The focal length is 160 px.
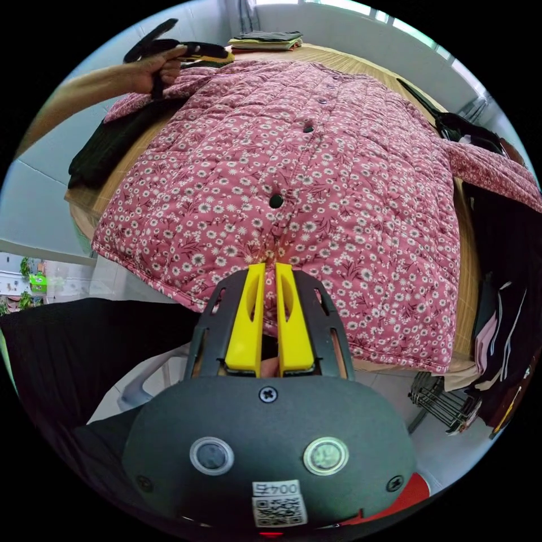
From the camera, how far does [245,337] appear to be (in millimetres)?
70

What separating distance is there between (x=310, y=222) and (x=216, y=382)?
153 millimetres

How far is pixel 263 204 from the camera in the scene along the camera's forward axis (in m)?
0.151

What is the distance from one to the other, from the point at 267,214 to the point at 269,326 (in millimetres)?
112

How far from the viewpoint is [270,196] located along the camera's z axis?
154 mm

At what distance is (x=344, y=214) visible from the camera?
0.150m

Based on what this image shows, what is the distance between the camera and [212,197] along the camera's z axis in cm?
14.9

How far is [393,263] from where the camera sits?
0.148 metres

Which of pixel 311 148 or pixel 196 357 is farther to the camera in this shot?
pixel 311 148

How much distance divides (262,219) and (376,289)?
139mm

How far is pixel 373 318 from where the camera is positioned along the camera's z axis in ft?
0.468

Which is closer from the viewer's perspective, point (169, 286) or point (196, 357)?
point (196, 357)

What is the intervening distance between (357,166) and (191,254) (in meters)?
0.222

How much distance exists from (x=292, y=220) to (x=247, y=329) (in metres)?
0.120

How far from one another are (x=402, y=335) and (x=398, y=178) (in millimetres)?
206

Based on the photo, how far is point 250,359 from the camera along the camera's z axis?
62 millimetres

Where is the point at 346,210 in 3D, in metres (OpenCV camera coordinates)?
(0.081, -0.072, 0.150)

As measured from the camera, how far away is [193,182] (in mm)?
150

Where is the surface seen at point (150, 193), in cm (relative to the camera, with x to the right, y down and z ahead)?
(-15.7, -10.8, 14.8)

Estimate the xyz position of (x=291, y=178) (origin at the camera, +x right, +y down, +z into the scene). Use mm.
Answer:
(21, -107, 149)

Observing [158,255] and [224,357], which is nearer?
[224,357]
